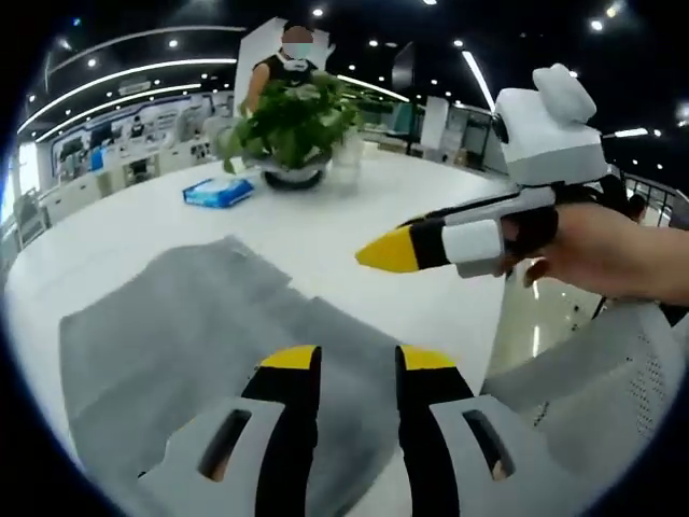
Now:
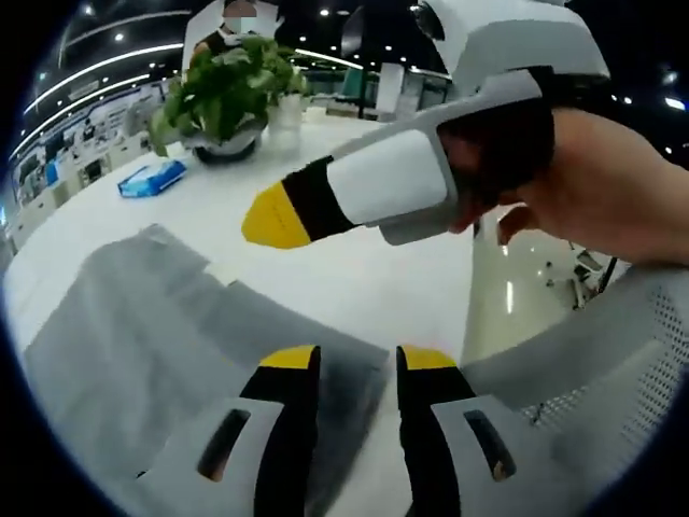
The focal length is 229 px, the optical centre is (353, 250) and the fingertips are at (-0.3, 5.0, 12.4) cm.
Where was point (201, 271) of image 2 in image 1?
[285, 286]
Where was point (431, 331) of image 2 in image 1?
[467, 345]
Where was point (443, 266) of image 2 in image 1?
[480, 296]
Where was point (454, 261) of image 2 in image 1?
[489, 293]
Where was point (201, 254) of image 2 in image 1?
[283, 271]
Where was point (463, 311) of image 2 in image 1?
[492, 331]
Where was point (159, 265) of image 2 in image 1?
[242, 274]
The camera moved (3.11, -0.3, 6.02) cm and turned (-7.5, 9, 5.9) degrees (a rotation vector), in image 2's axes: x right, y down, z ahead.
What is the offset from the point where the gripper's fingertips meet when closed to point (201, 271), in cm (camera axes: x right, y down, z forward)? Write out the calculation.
Same point in image 1: (285, 286)
Lens distortion: too large to triangulate
Estimated depth ≈ 18.8 cm
Right of the camera ≈ -14.9 cm
Down from the camera ≈ 2.1 cm
Offset = (right, down, depth) − fingertips = (-14.9, 2.1, 18.8) − (-0.3, 5.0, 12.4) = (-14.6, -2.9, 6.4) cm
Between the fingers? no
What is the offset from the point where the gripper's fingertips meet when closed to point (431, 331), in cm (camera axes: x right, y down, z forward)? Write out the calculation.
Same point in image 1: (467, 345)
Lens distortion: too large to triangulate
Estimated depth ≈ 16.8 cm
Right of the camera ≈ 6.2 cm
Down from the camera ≈ 6.5 cm
Offset = (right, down, depth) − fingertips = (6.2, 6.5, 16.8) − (-0.3, 5.0, 12.4) = (6.5, 1.5, 4.4) cm
Between the fingers? no
